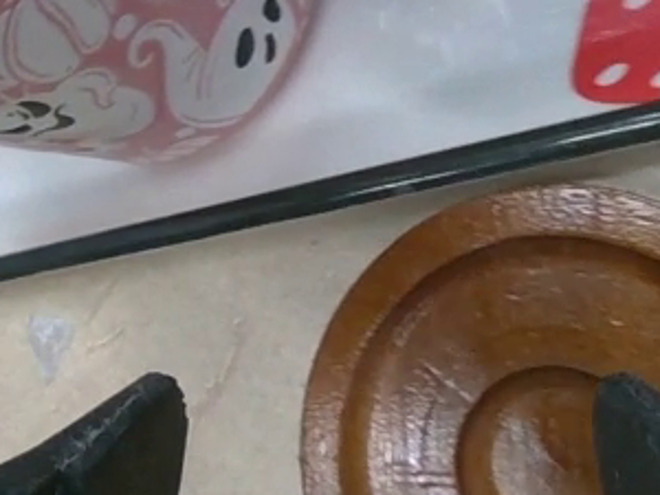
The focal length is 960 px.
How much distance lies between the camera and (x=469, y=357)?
18.8cm

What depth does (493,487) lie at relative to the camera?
0.187 m

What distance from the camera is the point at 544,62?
18.6cm

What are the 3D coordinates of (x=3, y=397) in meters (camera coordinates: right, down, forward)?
(-0.089, 0.041, 0.265)

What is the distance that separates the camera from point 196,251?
9.17 inches

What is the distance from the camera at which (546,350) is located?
0.591 feet

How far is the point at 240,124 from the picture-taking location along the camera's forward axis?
21.3 centimetres

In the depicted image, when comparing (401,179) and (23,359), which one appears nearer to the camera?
(401,179)

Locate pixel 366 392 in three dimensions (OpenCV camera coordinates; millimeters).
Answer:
(8, 30, 198)

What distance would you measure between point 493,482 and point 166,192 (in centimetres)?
10.1

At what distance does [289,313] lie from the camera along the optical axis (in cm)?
21.9

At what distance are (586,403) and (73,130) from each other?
0.110 meters

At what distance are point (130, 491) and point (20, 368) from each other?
0.507 feet

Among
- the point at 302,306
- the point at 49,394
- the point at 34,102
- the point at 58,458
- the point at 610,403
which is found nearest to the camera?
the point at 58,458

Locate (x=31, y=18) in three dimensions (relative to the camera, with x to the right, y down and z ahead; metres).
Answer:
(-0.045, -0.035, 0.150)

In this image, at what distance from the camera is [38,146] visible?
0.191m

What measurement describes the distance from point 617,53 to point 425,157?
1.60 inches

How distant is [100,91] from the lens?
0.174 m

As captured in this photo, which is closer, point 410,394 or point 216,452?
point 410,394

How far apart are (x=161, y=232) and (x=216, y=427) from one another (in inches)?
1.96

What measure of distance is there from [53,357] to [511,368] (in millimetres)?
130

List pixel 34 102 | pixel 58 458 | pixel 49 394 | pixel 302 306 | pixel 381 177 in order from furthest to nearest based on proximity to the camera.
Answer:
1. pixel 49 394
2. pixel 302 306
3. pixel 381 177
4. pixel 34 102
5. pixel 58 458

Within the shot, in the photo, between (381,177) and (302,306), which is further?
(302,306)
